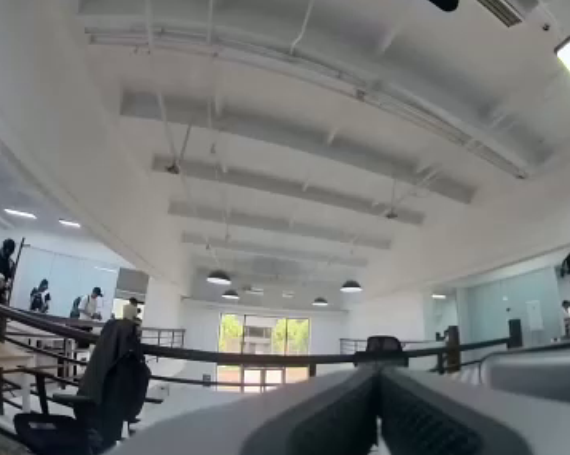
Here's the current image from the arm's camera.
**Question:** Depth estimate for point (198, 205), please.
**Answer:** 17.8 ft

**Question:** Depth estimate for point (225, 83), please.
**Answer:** 8.7 ft

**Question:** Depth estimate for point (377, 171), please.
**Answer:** 11.0 ft

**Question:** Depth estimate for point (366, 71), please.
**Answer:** 6.2 ft

